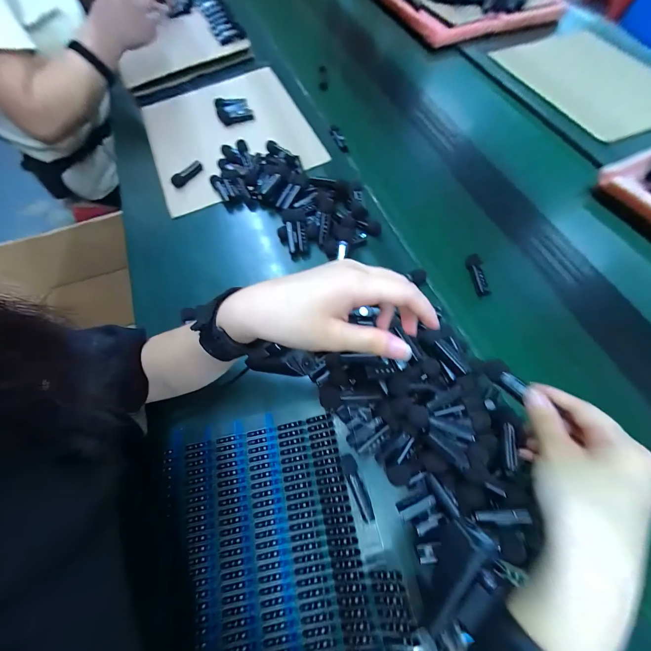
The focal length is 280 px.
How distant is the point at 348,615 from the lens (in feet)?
0.824

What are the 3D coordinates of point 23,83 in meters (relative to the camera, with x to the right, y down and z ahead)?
(-0.536, -0.430, 0.492)

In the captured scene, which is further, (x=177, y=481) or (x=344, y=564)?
(x=177, y=481)

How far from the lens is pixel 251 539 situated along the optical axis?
0.931 feet

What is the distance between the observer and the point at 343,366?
335mm

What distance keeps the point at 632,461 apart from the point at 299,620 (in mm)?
295

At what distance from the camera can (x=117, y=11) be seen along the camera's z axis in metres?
0.595

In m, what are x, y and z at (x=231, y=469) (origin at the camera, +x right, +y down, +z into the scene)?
(-0.106, 0.162, 0.312)

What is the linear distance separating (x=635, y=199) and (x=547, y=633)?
1.956ft

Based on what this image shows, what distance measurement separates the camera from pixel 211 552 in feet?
0.923

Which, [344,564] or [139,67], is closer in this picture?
[344,564]

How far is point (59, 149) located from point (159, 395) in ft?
2.692

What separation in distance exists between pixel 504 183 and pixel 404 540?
0.669 m

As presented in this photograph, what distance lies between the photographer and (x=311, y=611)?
0.258 m

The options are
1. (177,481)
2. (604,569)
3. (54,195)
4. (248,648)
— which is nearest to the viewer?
(604,569)

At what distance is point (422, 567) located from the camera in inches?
10.24

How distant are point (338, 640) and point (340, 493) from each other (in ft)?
0.378

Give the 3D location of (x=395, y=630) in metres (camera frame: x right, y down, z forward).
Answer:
(0.059, 0.258, 0.235)

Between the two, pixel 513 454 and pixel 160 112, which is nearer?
pixel 513 454

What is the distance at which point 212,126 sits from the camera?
0.710 metres

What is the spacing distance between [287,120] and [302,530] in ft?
2.353

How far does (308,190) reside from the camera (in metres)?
0.459

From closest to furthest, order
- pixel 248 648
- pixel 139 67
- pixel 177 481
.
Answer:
pixel 248 648
pixel 177 481
pixel 139 67
